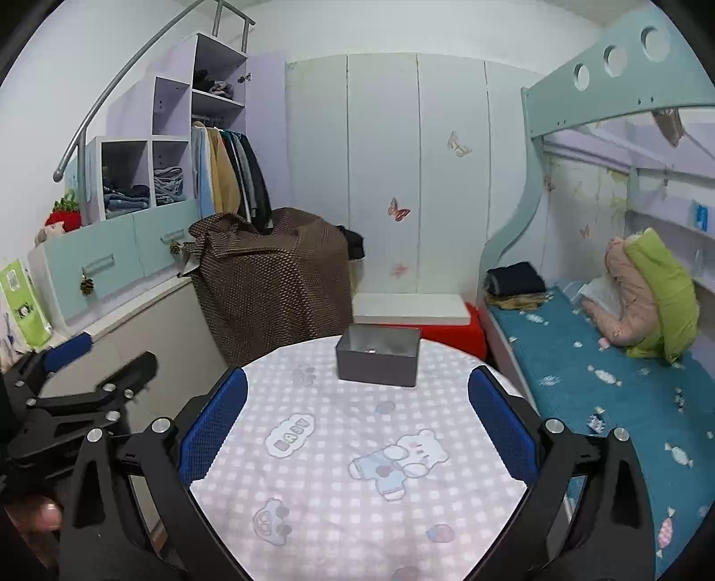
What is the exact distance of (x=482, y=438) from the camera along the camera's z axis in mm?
333

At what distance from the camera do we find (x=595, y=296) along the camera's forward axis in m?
1.035

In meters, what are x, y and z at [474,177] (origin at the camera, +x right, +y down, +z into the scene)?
(0.648, -0.627, 1.340)

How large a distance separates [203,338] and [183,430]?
1120 mm

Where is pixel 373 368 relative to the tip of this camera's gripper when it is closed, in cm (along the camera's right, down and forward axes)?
(2.7, 9.7, 33.4)

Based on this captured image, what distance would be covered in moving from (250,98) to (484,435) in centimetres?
182.1

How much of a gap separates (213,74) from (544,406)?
2371mm

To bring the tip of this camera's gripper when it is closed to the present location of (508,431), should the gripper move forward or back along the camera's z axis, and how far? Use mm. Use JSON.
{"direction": "back", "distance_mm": 55}

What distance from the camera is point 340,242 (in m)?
1.208

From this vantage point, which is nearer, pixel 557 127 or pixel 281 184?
pixel 557 127

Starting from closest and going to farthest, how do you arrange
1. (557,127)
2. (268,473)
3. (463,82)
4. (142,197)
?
(268,473)
(142,197)
(557,127)
(463,82)

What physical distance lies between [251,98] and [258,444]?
1701 mm

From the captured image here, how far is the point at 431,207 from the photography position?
1.449 m

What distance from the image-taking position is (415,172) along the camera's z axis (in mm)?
1391

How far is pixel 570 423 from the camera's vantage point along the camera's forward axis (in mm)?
566

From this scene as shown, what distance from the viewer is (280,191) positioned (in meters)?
1.480

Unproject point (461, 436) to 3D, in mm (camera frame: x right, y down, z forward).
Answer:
(153, 214, 343)

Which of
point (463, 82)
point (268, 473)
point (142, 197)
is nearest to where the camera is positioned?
point (268, 473)

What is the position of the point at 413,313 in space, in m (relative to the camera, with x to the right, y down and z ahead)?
(0.288, 0.114, 1.403)

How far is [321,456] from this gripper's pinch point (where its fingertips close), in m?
0.285

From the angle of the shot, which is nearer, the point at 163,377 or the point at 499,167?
the point at 163,377

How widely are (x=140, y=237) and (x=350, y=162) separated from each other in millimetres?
1130

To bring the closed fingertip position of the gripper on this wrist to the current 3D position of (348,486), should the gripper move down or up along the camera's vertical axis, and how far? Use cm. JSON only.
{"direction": "down", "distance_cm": 21.0}

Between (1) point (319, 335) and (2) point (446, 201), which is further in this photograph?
(2) point (446, 201)

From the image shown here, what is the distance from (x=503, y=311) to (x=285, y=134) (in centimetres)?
152.8

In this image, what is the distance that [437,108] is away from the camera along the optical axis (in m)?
1.228

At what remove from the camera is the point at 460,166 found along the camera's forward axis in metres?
1.332
